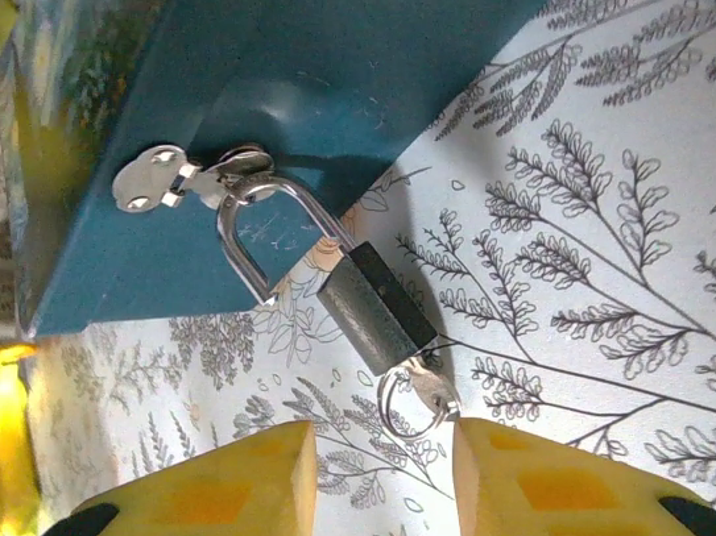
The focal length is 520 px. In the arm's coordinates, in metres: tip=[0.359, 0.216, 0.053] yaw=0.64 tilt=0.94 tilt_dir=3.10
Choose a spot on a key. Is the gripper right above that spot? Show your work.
Key: pixel (423, 397)
Going straight down, the gripper lands at: (505, 411)
Gap right in the image ≈ -0.024 m
Gap up in the image ≈ 0.001 m
Image right, in the arm's axes = (cos(yaw), sin(yaw)) = (cos(0.64), sin(0.64)) = (0.802, 0.597)
Image up, in the arm's axes = (-sin(yaw), cos(yaw)) = (-0.597, 0.802)
Move = gap right × image right + gap up × image up = -0.024 × (0.802, 0.597) + 0.001 × (-0.597, 0.802) = (-0.020, -0.014) m
New position = tip + move = (0.359, 0.216) + (-0.020, -0.014) = (0.339, 0.202) m
Length of the move = √((-0.020)² + (-0.014)²) = 0.024 m
Lined up (within 0.02 m)? 0.024 ≥ 0.02, so no
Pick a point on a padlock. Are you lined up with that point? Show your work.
Padlock: pixel (375, 310)
Going straight down, the gripper lands at: (505, 411)
Gap right in the image ≈ -0.021 m
Gap up in the image ≈ 0.024 m
Image right, in the arm's axes = (cos(yaw), sin(yaw)) = (cos(0.64), sin(0.64)) = (0.802, 0.597)
Image up, in the arm's axes = (-sin(yaw), cos(yaw)) = (-0.597, 0.802)
Move = gap right × image right + gap up × image up = -0.021 × (0.802, 0.597) + 0.024 × (-0.597, 0.802) = (-0.031, 0.007) m
New position = tip + move = (0.359, 0.216) + (-0.031, 0.007) = (0.328, 0.223) m
Length of the move = √((-0.031)² + 0.007²) = 0.032 m
Lined up (within 0.02 m)? 0.032 ≥ 0.02, so no
